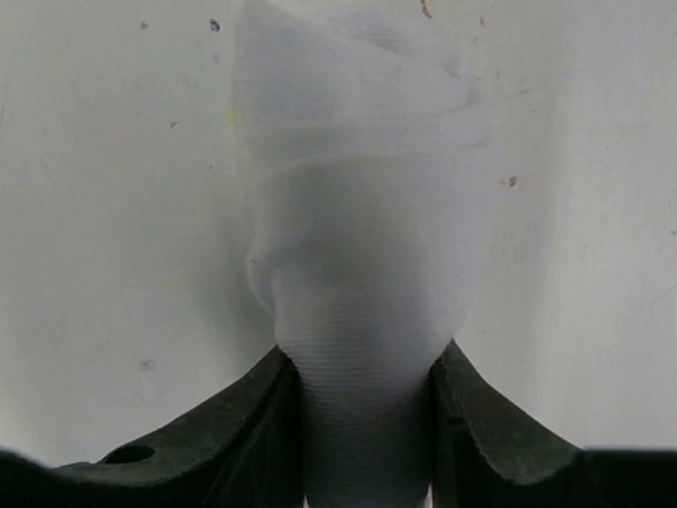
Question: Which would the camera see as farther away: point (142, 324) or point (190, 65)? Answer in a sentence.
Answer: Point (142, 324) is deeper.

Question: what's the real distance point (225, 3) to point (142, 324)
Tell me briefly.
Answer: approx 75 mm

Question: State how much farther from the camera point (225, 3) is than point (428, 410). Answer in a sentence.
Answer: I'd say 30 mm.

